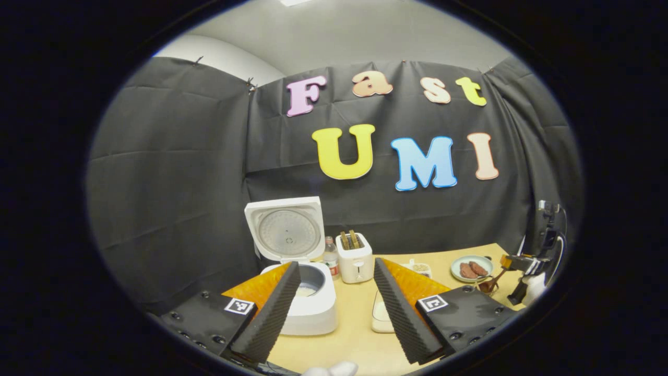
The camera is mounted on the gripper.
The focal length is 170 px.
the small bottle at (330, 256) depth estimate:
675 mm.
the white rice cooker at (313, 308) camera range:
302 mm.
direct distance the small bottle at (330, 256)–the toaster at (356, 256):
135 mm.
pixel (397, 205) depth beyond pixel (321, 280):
361 mm.
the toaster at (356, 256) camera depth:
597 mm.
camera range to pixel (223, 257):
775 mm.
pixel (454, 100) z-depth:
704 mm.
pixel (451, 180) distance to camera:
780 mm.
